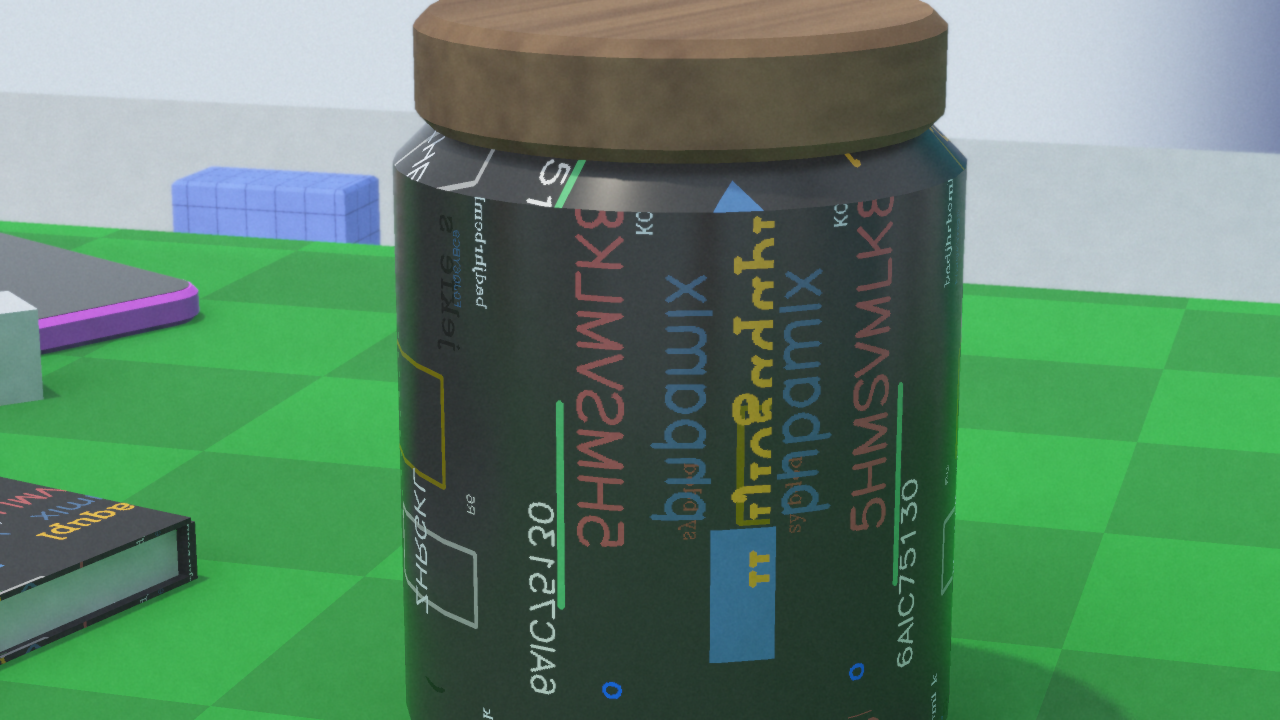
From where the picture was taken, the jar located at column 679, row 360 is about 30.3 cm away.
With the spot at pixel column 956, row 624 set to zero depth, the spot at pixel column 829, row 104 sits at -9.5 cm.
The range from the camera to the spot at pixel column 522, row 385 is 31.0 cm.
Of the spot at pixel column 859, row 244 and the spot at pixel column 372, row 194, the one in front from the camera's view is the spot at pixel column 859, row 244.
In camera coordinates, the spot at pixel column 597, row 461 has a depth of 30.8 cm.
